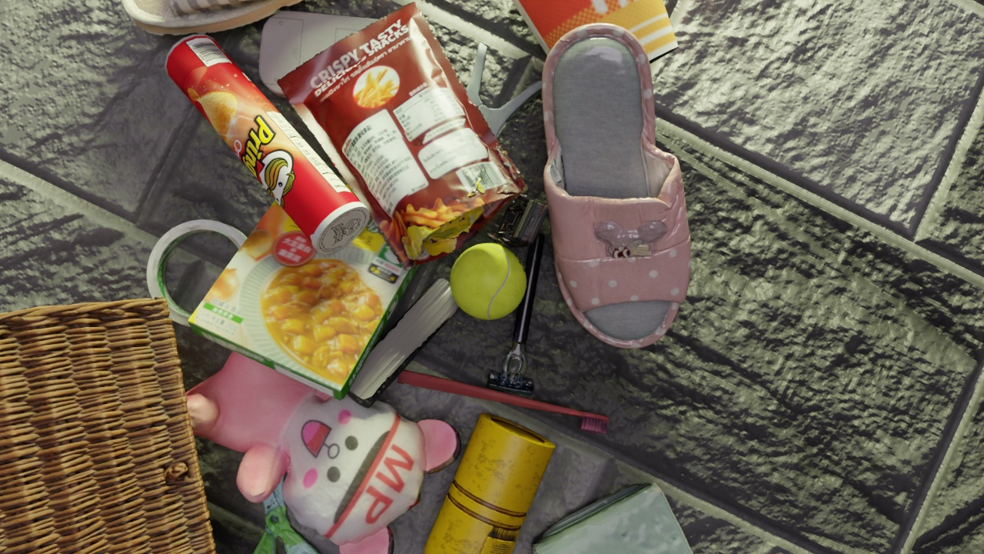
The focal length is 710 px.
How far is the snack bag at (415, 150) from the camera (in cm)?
57.7
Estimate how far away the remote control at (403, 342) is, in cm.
59.3
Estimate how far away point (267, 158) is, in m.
0.552
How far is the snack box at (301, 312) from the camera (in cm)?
57.6
